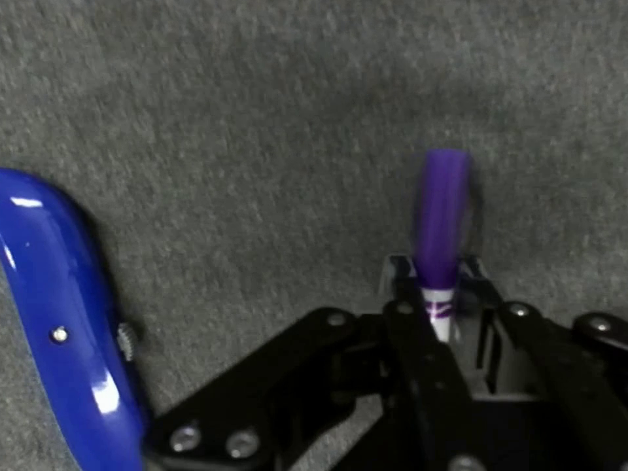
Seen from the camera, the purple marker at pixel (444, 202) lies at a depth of 0.152 meters.
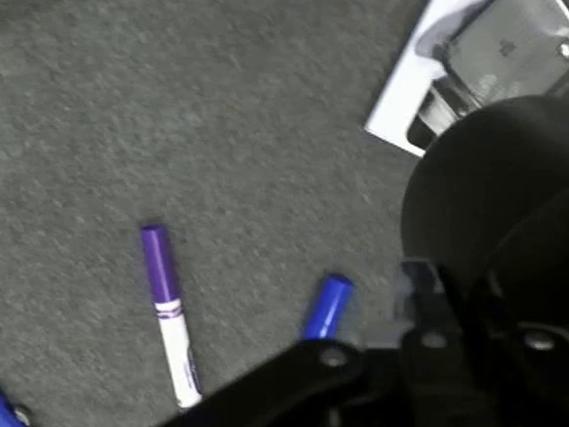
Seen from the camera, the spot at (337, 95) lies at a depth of 0.414 meters.
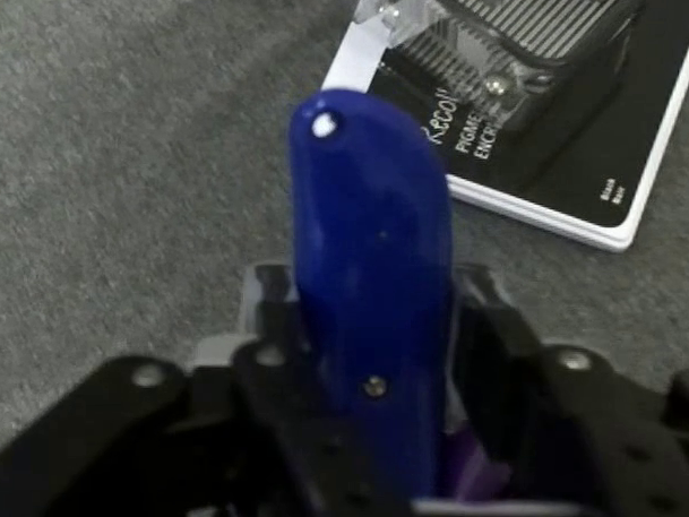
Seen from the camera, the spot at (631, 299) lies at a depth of 0.312 meters.
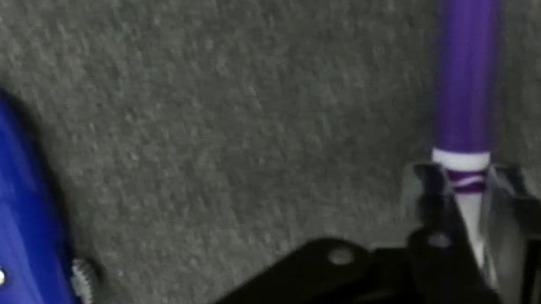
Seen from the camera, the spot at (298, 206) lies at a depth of 0.184 meters.
